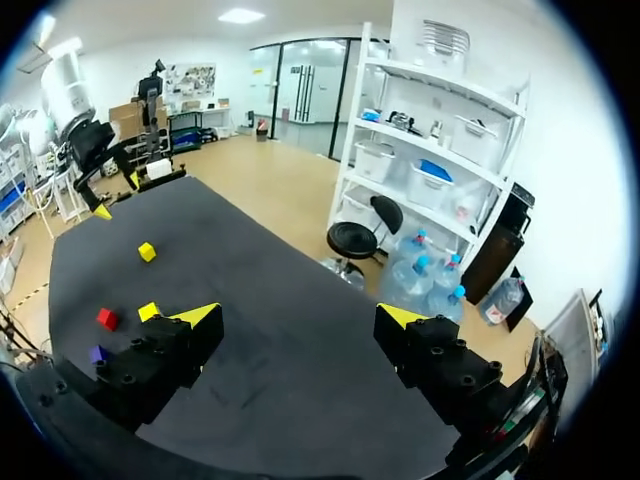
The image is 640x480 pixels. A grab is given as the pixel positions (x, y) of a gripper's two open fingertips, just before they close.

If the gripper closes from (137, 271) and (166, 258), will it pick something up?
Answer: No

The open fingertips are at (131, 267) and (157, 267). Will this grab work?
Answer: No

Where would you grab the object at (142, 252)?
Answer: [[136, 255], [161, 254]]

